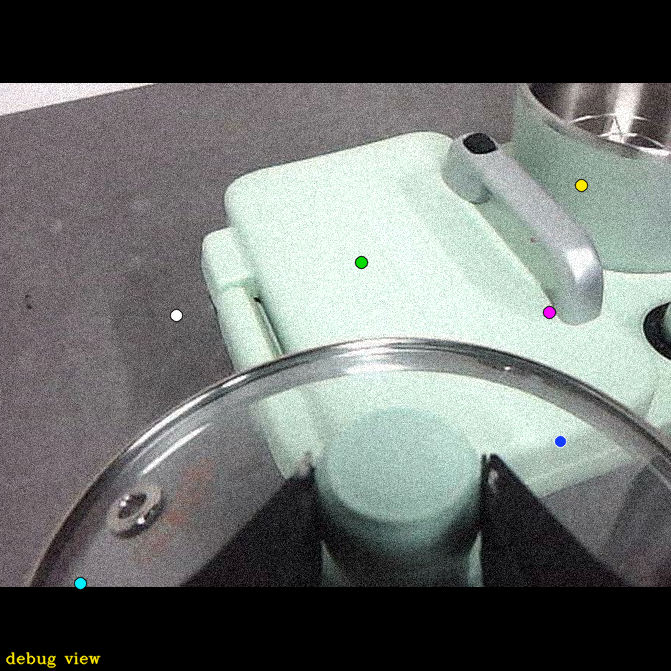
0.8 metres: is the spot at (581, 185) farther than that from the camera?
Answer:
No
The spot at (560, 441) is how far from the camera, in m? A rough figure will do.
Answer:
About 0.18 metres
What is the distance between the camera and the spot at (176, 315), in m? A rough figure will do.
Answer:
About 0.48 metres
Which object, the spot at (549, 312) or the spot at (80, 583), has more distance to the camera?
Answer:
The spot at (549, 312)
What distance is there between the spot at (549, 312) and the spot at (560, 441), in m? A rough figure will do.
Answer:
About 0.17 metres
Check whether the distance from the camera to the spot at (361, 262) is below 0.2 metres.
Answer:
No
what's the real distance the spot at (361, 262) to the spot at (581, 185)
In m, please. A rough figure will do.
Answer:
About 0.13 metres
